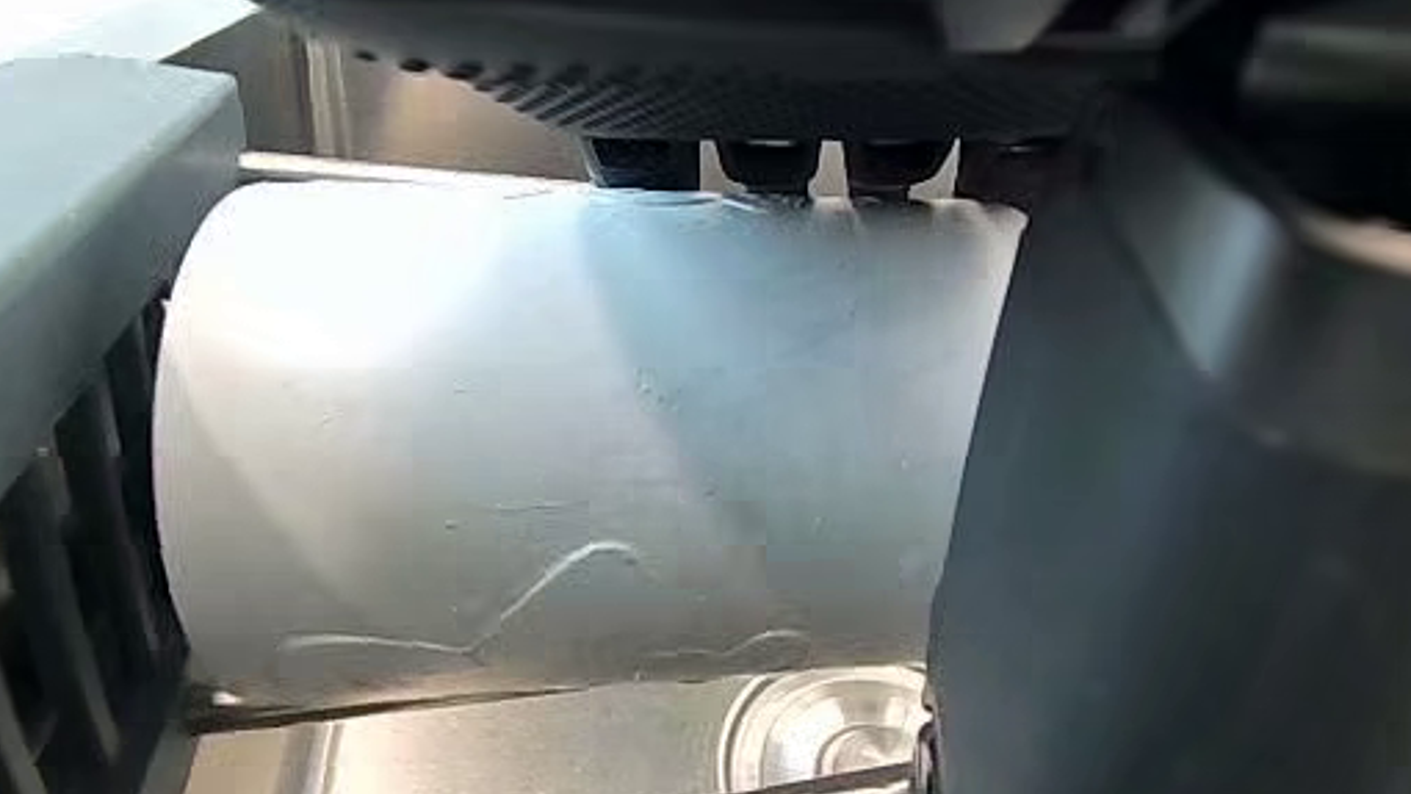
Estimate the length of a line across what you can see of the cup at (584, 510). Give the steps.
Physical span ≈ 5.4 cm
Edge pixels: (581, 687), (590, 189)
Apparent span = √((590 − 581)² + (687 − 189)²) = 498 px
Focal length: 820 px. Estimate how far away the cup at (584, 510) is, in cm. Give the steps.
Distance from the camera = focal length × physical span / apparent span = 820 × 5.4 / 498 = 8.9 cm
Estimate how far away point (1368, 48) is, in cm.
4.5
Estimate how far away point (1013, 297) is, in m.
0.066
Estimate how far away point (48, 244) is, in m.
0.074
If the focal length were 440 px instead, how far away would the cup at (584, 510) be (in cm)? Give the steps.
Distance from the camera = focal length × physical span / apparent span = 440 × 5.4 / 498 = 4.8 cm
